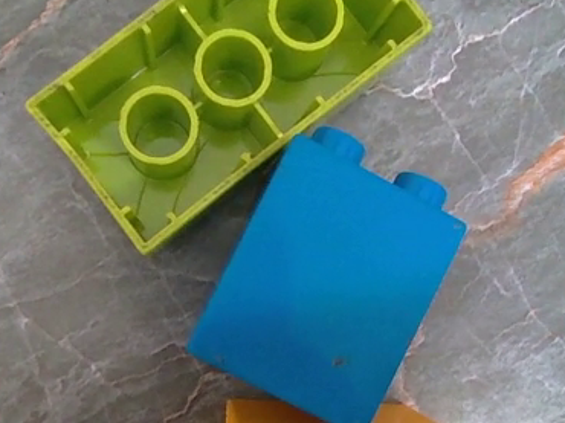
Sweeping your gaze down the frame from its upper edge, which would you notice first, the blue brick seen at (330, 300) or the lime brick seen at (231, 78)? the lime brick
Which way in the image should the lime brick seen at (231, 78) be dragged so it ends up nearer the blue brick seen at (330, 300), left or right? right
